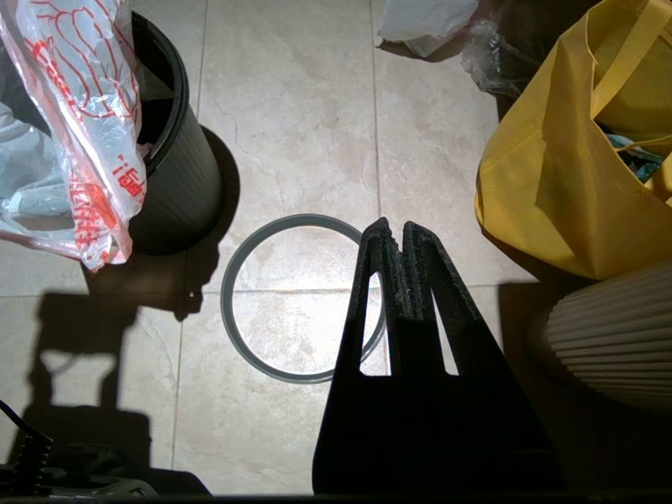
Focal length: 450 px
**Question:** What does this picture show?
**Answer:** A black gripper is held over a grey ring on a tiled floor, with bins and bags around it.

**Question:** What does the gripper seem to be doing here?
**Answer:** Reaching for a ring on the floor

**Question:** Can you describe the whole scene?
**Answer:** A black two-fingered gripper points at a thin grey ring lying on a beige tiled floor. On the left is a dark bin with a white and red plastic bag by it, and on the right are a yellow bag and a pale ribbed container. Strong light casts dark shadows across the tiles.

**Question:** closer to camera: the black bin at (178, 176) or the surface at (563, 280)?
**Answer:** the black bin at (178, 176)

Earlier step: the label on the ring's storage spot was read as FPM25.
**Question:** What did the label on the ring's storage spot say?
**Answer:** FPM25

